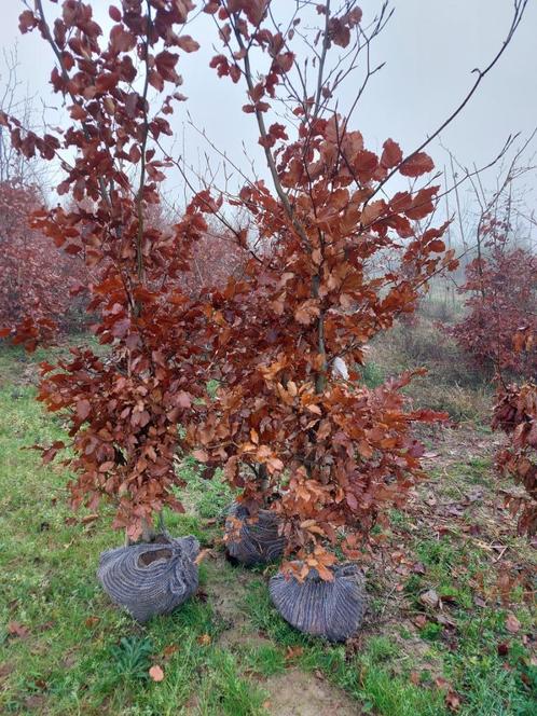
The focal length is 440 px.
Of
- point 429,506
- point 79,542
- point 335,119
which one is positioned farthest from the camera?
point 429,506

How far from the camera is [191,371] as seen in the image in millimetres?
2178

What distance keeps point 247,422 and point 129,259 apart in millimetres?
930

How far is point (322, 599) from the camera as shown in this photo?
2.18 meters

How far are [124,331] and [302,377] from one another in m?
0.88

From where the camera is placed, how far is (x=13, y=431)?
4.68 metres

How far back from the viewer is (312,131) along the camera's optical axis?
193cm

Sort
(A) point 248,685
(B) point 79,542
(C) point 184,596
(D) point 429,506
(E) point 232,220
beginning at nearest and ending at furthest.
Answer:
(A) point 248,685
(C) point 184,596
(B) point 79,542
(D) point 429,506
(E) point 232,220

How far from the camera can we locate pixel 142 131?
185 cm

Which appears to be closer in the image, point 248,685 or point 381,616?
point 248,685

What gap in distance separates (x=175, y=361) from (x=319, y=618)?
1.44 m

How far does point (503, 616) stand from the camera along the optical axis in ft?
7.90

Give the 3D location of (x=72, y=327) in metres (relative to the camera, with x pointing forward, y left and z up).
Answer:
(9.06, 4.01, 0.63)

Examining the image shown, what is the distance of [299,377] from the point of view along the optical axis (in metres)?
2.20

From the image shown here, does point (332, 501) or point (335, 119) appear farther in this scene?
point (332, 501)

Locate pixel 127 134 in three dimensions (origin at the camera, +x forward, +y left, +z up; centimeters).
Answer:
(186, 59, 94)

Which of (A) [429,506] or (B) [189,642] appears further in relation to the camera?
(A) [429,506]

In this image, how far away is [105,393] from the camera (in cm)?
208

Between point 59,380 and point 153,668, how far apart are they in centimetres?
136

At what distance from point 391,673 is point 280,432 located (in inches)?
48.9

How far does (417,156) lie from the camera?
1.62 m

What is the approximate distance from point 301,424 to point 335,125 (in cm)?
119

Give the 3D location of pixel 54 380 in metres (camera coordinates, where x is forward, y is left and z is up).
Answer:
(1.95, 0.94, -0.10)
